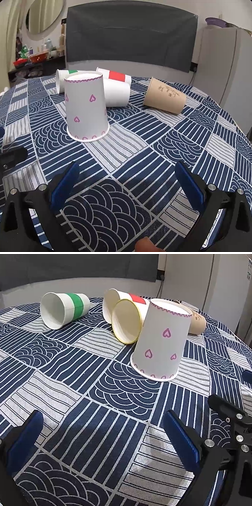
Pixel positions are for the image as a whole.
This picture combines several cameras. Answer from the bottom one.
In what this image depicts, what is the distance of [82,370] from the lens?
18.5cm

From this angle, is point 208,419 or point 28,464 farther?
point 208,419

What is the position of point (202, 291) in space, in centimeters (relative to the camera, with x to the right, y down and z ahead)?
(47.5, -49.5, 68.0)

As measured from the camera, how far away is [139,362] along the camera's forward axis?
0.19 meters

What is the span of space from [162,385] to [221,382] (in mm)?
118

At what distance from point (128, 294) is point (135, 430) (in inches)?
9.99

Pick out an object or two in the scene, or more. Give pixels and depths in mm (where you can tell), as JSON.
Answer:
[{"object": "green-banded cup", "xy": [64, 313]}, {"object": "yellow-rimmed cup", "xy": [126, 320], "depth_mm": 235}, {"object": "tabletop", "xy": [59, 386], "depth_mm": 159}]

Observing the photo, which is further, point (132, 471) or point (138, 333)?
point (138, 333)

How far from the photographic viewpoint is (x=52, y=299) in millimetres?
226

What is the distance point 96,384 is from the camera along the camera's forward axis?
0.565 feet

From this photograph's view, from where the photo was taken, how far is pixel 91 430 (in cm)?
13.2

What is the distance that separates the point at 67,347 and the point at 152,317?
137mm

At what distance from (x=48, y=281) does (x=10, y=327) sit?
73.5cm

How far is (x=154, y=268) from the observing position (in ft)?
2.87

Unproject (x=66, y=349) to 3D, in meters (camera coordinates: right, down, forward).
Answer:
(-0.090, -0.046, 0.211)

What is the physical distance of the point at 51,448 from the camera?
110 millimetres

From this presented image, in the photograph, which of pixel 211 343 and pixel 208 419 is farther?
pixel 211 343

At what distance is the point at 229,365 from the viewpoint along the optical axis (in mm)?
263
